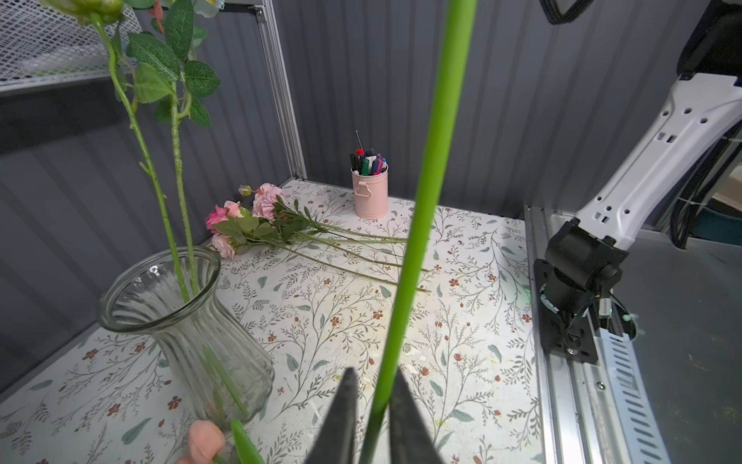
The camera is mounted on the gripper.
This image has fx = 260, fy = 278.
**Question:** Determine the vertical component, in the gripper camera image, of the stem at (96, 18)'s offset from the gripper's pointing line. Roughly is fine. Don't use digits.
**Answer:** Up: fourteen centimetres

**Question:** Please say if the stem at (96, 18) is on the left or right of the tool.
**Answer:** Left

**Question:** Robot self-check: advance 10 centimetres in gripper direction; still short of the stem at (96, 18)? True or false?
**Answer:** True

